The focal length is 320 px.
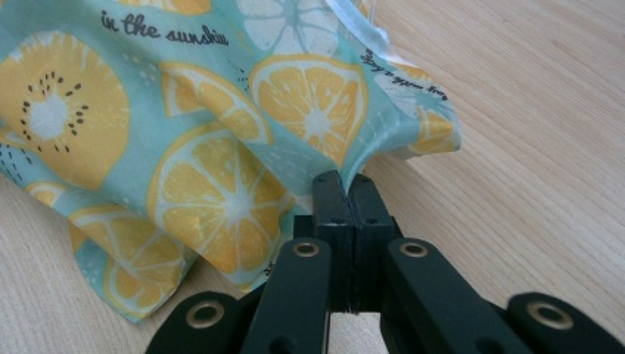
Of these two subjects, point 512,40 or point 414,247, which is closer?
point 414,247

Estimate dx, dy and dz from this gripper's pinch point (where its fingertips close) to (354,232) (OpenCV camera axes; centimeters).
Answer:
(0.2, 0.8, -3.1)

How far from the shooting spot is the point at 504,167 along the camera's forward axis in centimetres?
17.2

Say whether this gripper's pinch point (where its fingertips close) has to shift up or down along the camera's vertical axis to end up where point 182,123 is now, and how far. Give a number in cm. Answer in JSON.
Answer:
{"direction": "up", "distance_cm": 2.4}

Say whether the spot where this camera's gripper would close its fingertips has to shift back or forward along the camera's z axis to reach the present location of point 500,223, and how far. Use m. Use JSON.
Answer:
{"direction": "forward", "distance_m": 0.043}

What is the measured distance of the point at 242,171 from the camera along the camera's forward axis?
11.1 cm

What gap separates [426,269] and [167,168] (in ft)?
0.261

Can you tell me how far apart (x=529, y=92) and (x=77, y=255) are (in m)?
0.260

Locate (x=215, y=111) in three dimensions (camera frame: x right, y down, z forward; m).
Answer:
(-0.031, -0.021, 0.105)

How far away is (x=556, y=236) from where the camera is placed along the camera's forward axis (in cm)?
15.4

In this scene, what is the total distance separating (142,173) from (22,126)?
0.052 m

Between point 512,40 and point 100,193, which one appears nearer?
point 100,193

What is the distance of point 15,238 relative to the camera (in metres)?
0.134

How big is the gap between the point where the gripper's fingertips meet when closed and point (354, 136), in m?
0.023

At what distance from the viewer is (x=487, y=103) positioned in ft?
0.638

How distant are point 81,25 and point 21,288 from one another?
0.340 ft

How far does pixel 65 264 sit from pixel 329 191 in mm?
116

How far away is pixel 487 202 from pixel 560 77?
12.3 cm

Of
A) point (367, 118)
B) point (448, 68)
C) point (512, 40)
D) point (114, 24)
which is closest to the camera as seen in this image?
point (114, 24)

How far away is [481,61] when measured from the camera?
0.702 ft

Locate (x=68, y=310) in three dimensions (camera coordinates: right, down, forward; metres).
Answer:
(-0.093, 0.051, 0.122)

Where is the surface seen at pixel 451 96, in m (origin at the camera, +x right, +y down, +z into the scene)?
(0.085, -0.049, 0.195)

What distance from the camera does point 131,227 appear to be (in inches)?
4.32

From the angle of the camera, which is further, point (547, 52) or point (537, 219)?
point (547, 52)

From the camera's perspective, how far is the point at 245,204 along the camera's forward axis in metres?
0.109

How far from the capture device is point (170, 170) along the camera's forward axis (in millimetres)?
99

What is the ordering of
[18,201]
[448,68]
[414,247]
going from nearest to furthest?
[414,247]
[18,201]
[448,68]
